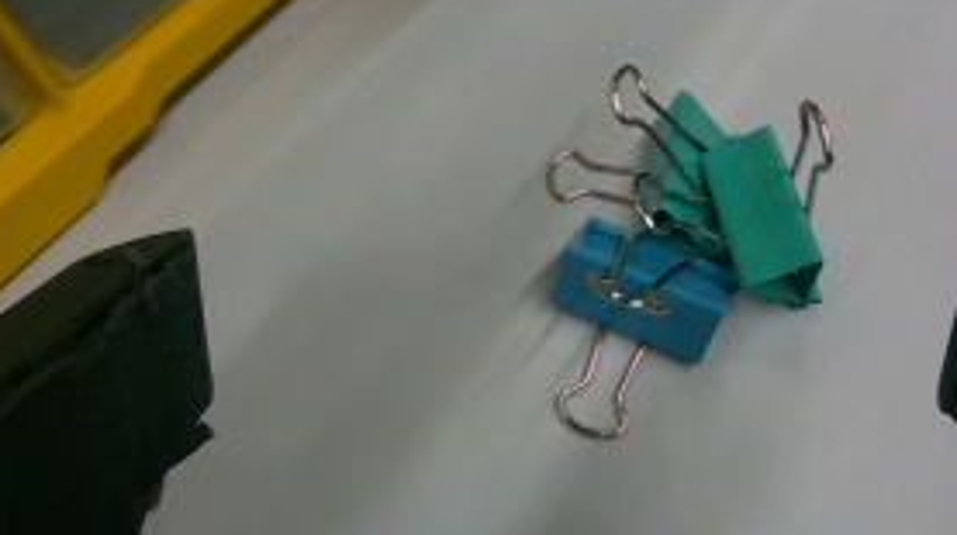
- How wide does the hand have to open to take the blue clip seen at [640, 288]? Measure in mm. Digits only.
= 25
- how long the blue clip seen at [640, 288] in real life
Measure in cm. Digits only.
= 4.1
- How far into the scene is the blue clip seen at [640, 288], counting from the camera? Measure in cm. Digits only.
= 18.9
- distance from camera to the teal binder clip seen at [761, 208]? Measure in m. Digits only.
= 0.190
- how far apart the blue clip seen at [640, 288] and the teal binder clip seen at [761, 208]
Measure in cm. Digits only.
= 3.7
